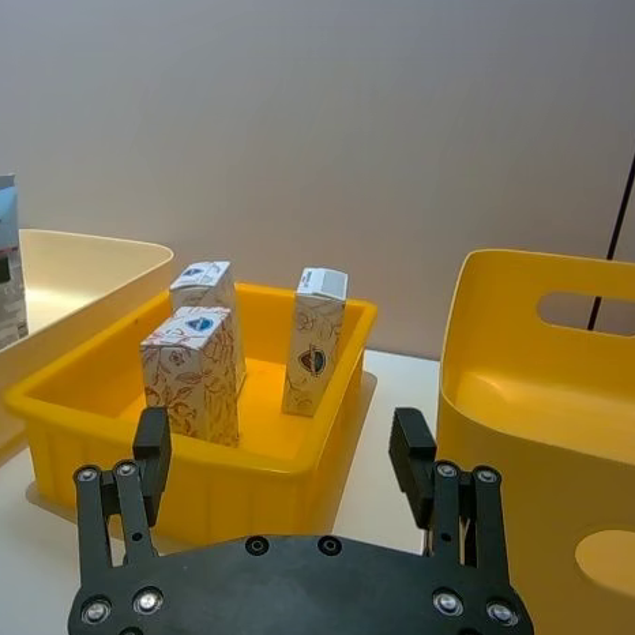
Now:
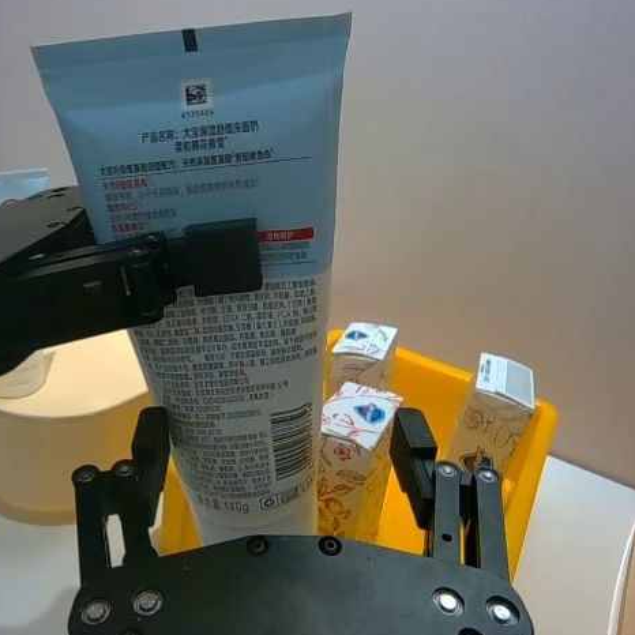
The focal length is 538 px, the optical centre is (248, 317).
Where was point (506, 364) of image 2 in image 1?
[324, 272]
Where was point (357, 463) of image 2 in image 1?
[191, 365]
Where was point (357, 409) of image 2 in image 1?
[188, 323]
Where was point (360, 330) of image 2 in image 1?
[196, 268]
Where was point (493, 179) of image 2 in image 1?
[294, 119]
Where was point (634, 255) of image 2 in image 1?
[414, 166]
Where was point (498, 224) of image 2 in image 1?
[306, 158]
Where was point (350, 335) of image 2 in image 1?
[187, 273]
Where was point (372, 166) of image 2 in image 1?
[191, 124]
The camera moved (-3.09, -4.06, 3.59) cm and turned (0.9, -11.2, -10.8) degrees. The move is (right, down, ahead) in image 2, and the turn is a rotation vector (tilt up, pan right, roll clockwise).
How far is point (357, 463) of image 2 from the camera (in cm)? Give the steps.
Same point in image 1: (191, 365)
Lens distortion: small
Without the rotation = (191, 365) rotated by (-0.9, 11.2, 10.8) degrees = (287, 372)
Disparity in y = 372 - 463 = -91 px
Pixels from centre = 372 - 317 = 55 px
Depth = (focal length * move down - pixels from centre * move ahead) / disparity = (538 * (-4.06) - 55 * 3.59) / (-91) = (-2184.28 - 197.45) / (-91) = -2381.73 / (-91) = 26.2 cm
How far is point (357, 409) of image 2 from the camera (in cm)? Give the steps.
Same point in image 1: (188, 323)
Lens distortion: small
Without the rotation = (188, 323) rotated by (-0.9, 11.2, 10.8) degrees = (292, 330)
Disparity in y = 330 - 409 = -79 px
Pixels from centre = 330 - 317 = 13 px
Depth = (focal length * move down - pixels from centre * move ahead) / disparity = (538 * (-4.06) - 13 * 3.59) / (-79) = (-2184.28 - 46.67) / (-79) = -2230.95 / (-79) = 28.2 cm
